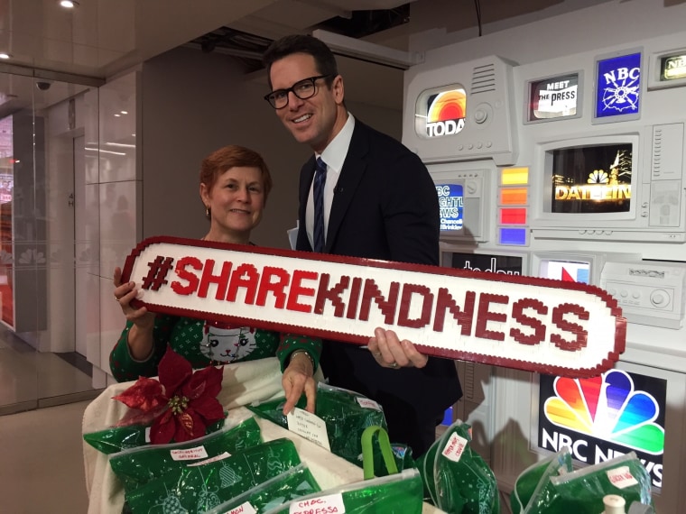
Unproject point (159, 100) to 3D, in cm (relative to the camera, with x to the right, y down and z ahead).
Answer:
(-149, -127, 425)

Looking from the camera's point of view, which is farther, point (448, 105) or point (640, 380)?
point (448, 105)

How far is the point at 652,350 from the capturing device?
6.93 ft

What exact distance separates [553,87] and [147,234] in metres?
3.22

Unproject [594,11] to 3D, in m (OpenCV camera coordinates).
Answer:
(1.10, -1.08, 2.29)

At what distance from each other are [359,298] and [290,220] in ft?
13.5

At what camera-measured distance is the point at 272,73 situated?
4.68ft

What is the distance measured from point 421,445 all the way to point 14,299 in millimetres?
4197

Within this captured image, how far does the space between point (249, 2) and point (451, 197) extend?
5.10ft

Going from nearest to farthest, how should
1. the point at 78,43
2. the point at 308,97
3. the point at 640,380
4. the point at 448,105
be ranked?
the point at 308,97 → the point at 640,380 → the point at 448,105 → the point at 78,43

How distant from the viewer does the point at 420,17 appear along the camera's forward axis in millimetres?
3037

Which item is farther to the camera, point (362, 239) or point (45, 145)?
point (45, 145)

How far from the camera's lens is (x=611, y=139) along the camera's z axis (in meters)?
2.21

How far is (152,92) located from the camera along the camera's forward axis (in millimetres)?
4203

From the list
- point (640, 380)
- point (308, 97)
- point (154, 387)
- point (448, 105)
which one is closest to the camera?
point (154, 387)

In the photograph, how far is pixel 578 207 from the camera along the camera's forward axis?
93.4 inches

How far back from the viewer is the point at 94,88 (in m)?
4.54

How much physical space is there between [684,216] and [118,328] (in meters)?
4.04

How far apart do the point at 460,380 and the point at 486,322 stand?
5.94 ft

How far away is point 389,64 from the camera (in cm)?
291

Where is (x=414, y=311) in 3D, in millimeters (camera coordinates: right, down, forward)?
(151, 115, 1105)

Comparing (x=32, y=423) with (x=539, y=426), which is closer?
(x=539, y=426)

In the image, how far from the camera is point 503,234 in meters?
2.60
